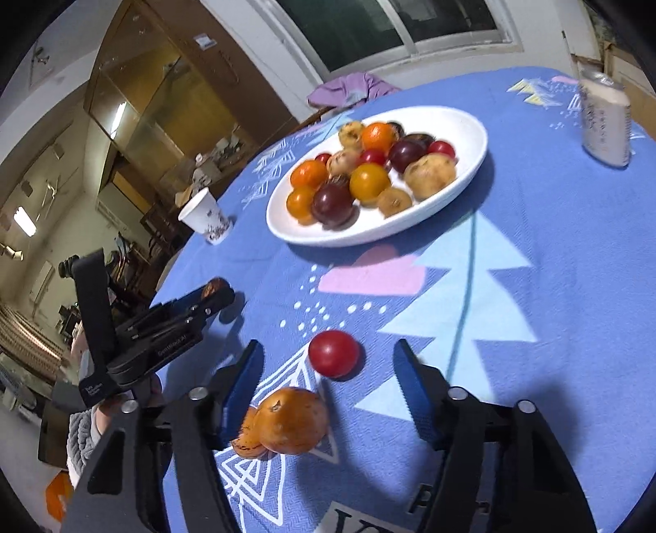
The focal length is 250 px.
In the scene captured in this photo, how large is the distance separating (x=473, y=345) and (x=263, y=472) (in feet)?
0.530

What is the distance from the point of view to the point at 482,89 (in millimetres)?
284

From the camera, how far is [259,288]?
0.858 ft

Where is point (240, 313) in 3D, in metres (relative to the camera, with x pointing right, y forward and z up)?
(-0.096, 0.256, -0.036)

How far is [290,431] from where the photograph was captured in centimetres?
11.5

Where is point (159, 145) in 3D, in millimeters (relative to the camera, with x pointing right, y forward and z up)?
(-1165, 1250, 917)

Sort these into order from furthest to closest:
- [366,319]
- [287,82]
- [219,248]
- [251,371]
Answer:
[287,82], [219,248], [366,319], [251,371]

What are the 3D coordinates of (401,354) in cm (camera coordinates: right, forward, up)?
(3.2, 10.5, -3.3)

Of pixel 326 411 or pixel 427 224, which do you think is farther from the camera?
pixel 427 224

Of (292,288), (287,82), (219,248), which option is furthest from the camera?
(287,82)

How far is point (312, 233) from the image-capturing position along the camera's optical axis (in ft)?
0.810

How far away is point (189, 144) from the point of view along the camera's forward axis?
1.265 metres

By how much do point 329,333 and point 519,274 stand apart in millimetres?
130

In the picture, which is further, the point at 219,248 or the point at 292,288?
the point at 219,248

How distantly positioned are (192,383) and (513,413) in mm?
282

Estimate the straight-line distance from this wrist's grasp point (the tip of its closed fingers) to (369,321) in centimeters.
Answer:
5.0

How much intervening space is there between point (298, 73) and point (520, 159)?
1.407m

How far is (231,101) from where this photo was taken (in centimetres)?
93.8

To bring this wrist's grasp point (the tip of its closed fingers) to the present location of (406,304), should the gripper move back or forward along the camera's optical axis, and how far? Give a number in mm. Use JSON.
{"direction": "forward", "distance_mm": 35}

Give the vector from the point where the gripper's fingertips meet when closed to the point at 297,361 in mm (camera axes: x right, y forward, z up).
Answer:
(-25, 52, -25)

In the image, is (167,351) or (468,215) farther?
(468,215)

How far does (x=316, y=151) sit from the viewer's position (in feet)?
1.104

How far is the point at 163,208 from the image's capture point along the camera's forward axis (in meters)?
1.621

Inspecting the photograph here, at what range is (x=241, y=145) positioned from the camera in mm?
1313

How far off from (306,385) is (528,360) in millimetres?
143

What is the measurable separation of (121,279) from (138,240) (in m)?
1.193

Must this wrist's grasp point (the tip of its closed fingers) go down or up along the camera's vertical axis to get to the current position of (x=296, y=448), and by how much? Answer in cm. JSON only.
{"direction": "down", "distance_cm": 5.5}
